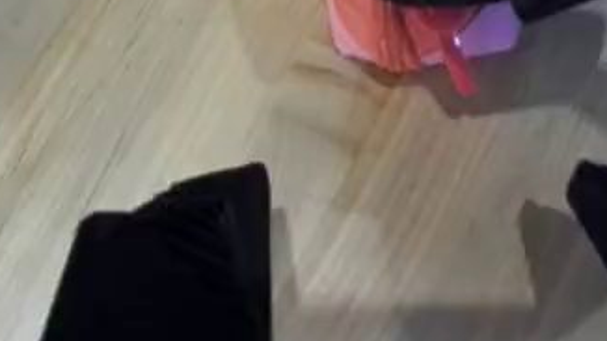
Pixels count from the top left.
Question: I'd like the distance from the camera to the surface at (x=531, y=84). In mm, please. A rough figure will do. Return JSON.
Answer: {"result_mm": 291}

Question: For the log: distance between the surface at (x=453, y=164) and the surface at (x=82, y=43), in mm? A rough figure will do. Return JSON.
Answer: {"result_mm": 180}

Question: please estimate depth for the surface at (x=97, y=73)
In mm, please. A rough figure will do. Return JSON.
Answer: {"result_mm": 312}

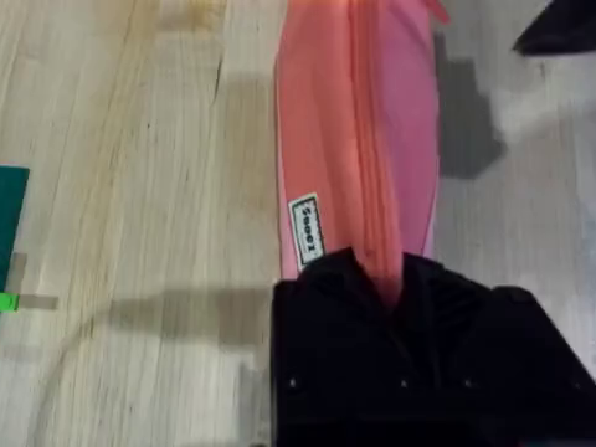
Question: I'd like the distance from the camera to the surface at (x=579, y=135). In mm, please. A rough figure will do. Return JSON.
Answer: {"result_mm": 299}

Question: For the log: distance between the surface at (x=137, y=225) and the surface at (x=508, y=77), in mm? A rough figure will do. Return JSON.
Answer: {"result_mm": 256}

Question: please estimate depth for the surface at (x=137, y=225)
In mm, please. A rough figure will do. Return JSON.
Answer: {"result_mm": 268}

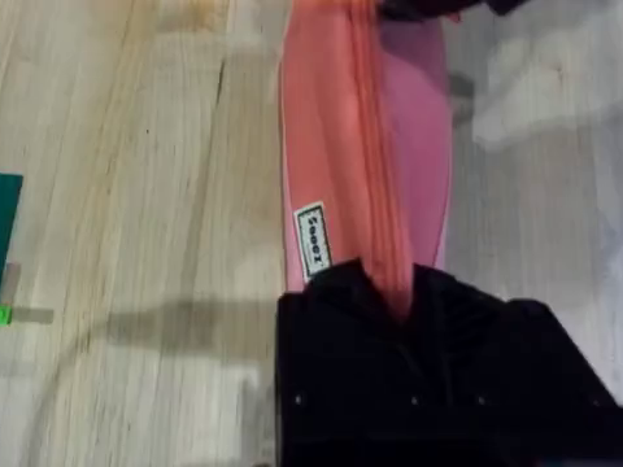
Question: I'd like the distance from the camera to the surface at (x=592, y=223). In mm, please. A rough figure will do. Return JSON.
Answer: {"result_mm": 289}

Question: For the log: distance between the surface at (x=200, y=243) and the surface at (x=171, y=142), in mm? A rough figure will do. Return JSON.
Answer: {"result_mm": 66}

Question: please estimate depth for the surface at (x=208, y=286)
In mm, please. A rough figure will do. Return JSON.
Answer: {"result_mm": 263}

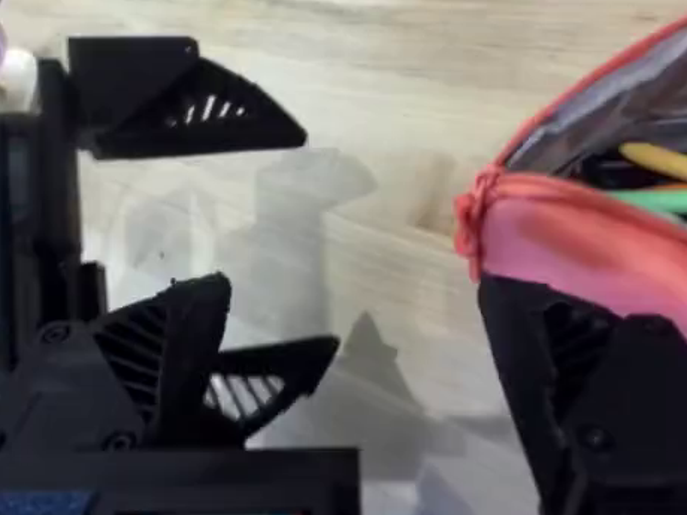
Question: I'd like the distance from the camera to the surface at (x=248, y=311). In mm, please. A rough figure will do. Return JSON.
Answer: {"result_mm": 354}

Question: For the log: distance between the surface at (x=20, y=33) and the surface at (x=300, y=82), in mm? A rough figure will do. Return JSON.
Answer: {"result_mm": 362}

Question: please estimate depth for the surface at (x=20, y=33)
In mm, please. A rough figure will do. Return JSON.
Answer: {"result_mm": 556}

